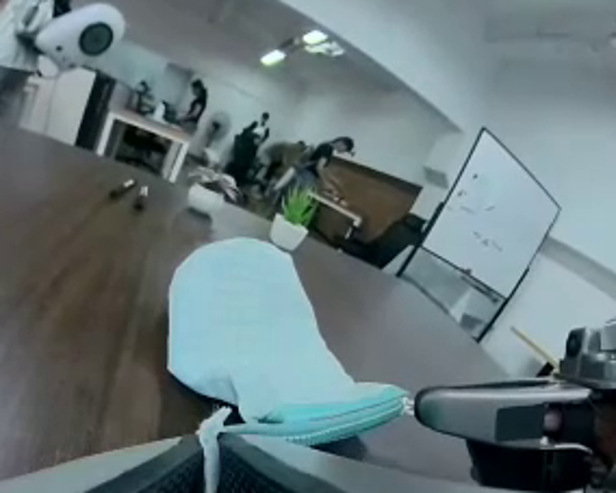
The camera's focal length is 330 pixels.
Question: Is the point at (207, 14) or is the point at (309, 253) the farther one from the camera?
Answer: point at (207, 14)

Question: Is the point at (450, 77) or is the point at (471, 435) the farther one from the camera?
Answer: point at (450, 77)

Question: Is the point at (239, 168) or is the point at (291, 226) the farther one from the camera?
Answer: point at (239, 168)

